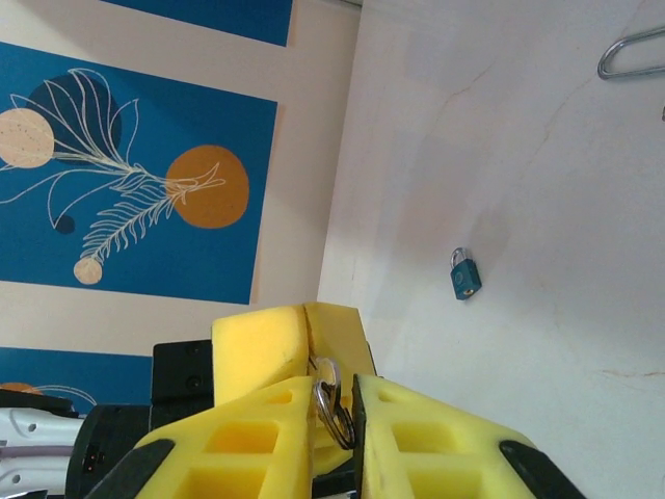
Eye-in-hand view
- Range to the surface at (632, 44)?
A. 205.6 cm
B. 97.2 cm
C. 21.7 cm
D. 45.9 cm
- C
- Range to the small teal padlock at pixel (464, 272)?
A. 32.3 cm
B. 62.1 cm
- A
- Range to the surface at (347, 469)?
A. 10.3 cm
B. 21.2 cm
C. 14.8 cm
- C
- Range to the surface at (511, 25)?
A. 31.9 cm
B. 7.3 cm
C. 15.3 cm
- A
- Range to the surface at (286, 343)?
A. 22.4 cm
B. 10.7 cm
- B
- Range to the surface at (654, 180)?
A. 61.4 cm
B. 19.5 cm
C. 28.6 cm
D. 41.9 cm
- B
